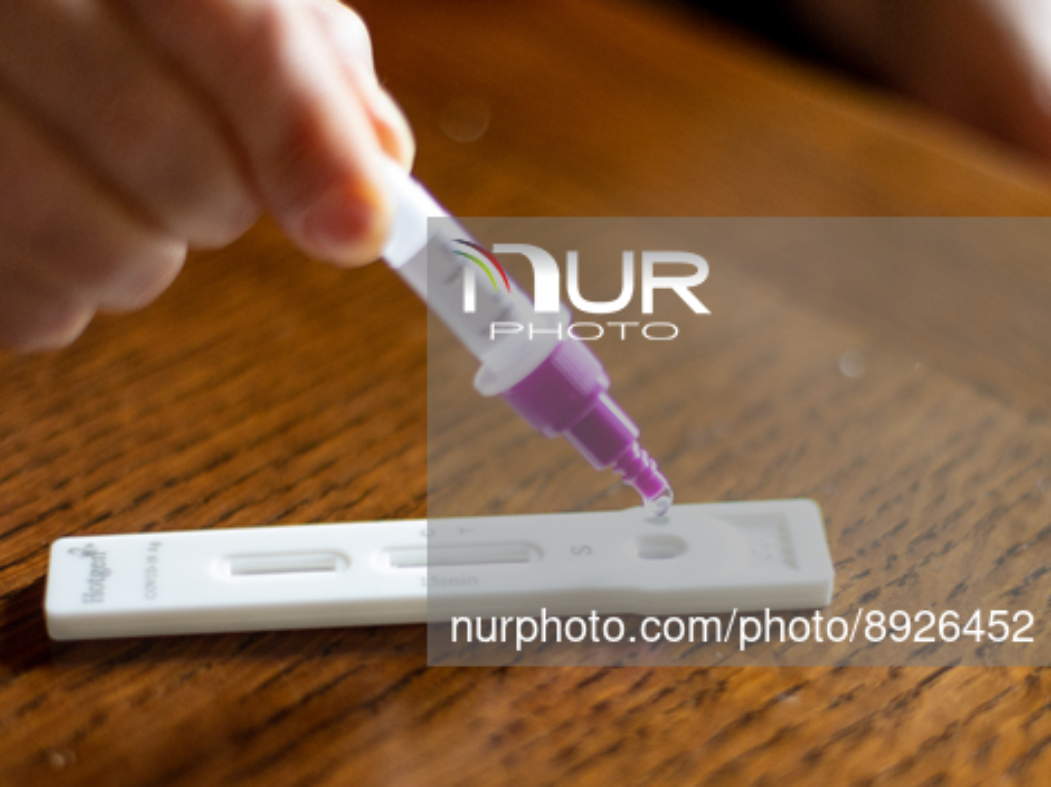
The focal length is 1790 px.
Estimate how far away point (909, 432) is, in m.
0.177
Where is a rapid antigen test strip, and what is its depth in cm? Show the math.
Pixel: (443, 573)
Endpoints: (48, 586), (826, 553)
Span in the image = √((826 - 48)² + (586 - 553)²) = 779 px
Real span ≈ 7.0 cm
Distance = focal length × real span / span in the image = 1790 × 7.0 / 779 = 16.1 cm
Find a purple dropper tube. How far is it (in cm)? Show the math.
Pixel: (522, 361)
Endpoints: (392, 182), (665, 513)
Span in the image = √((665 - 392)² + (513 - 182)²) = 429 px
Real span ≈ 3.8 cm
Distance = focal length × real span / span in the image = 1790 × 3.8 / 429 = 15.9 cm
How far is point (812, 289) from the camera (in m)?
0.197
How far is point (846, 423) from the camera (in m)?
0.179
